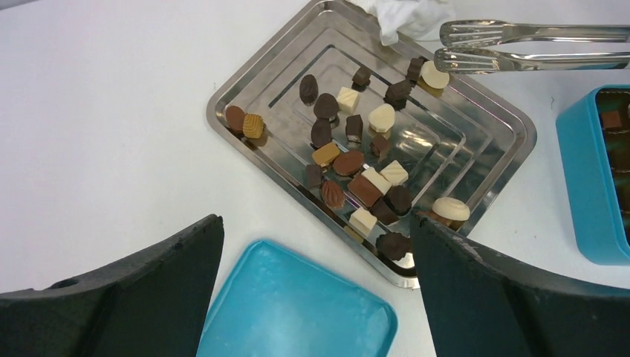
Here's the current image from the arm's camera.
The gap from the gripper tips to the chocolate @ (309, 91) is around 29 cm.
In this image, the steel tray @ (462, 139) sits on the gripper's right.
To be level with the steel tray @ (462, 139), the gripper must still advance 20 cm.
